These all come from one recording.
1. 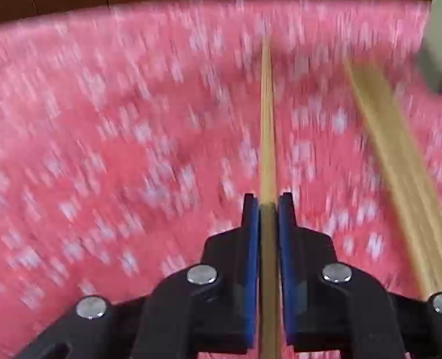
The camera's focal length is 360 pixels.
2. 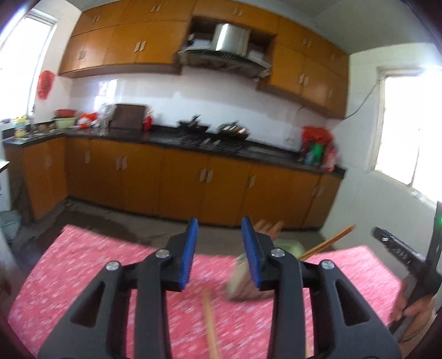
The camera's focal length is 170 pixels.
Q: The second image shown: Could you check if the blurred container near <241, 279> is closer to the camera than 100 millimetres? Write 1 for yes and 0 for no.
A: 0
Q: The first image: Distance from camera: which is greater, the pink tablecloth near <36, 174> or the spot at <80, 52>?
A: the spot at <80, 52>
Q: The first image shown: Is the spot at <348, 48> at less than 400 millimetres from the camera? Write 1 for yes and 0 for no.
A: 1
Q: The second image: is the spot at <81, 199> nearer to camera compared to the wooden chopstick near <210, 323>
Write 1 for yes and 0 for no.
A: 0
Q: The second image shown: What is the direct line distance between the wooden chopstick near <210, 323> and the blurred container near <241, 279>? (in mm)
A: approx. 117 millimetres
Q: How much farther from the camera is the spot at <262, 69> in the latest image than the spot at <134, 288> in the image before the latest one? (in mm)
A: 1169 millimetres
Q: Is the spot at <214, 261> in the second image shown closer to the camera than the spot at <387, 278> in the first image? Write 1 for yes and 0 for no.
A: 0
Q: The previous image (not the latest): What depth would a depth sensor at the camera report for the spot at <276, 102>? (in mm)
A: approx. 241 millimetres
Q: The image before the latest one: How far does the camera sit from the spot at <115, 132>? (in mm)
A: approx. 236 millimetres
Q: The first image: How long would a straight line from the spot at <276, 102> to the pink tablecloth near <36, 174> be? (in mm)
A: approx. 173 millimetres
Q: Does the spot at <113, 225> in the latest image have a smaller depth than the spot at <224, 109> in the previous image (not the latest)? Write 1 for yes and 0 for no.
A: 0
